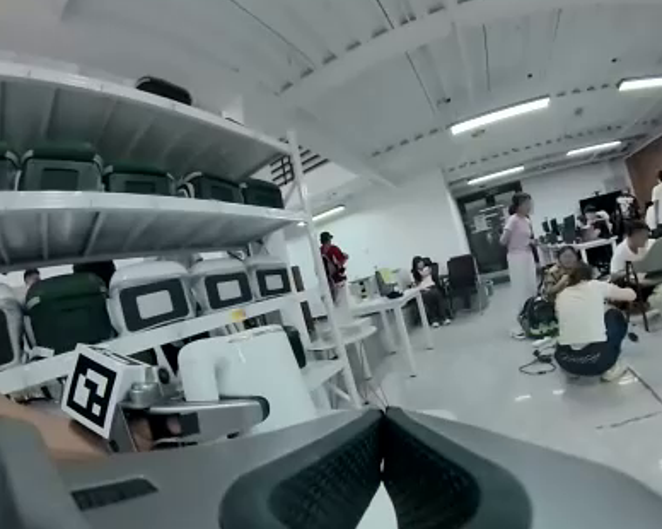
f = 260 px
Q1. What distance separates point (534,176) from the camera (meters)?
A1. Approximately 3.925 meters

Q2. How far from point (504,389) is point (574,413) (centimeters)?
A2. Approximately 56.6 centimeters

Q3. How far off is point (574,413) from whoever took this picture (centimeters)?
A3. Approximately 89.8 centimeters

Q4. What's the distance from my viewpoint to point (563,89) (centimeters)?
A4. Approximately 225.2 centimeters

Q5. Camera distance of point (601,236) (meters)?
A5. Approximately 2.870 meters

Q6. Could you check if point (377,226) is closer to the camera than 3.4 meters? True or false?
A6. False

